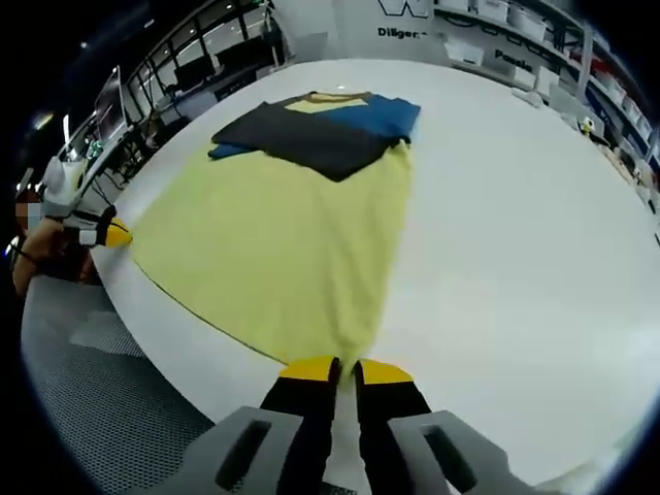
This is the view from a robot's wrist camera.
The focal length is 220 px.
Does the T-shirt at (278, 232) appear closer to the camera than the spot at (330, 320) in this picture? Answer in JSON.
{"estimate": false}
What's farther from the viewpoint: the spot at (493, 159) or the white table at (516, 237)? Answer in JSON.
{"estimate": "spot at (493, 159)"}
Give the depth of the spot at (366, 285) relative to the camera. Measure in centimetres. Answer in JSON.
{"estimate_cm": 14.2}
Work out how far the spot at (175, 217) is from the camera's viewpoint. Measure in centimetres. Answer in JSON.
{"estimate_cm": 20.9}
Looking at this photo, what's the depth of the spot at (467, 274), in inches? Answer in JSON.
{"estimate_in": 5.4}
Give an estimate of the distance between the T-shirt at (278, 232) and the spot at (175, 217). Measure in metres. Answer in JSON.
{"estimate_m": 0.162}
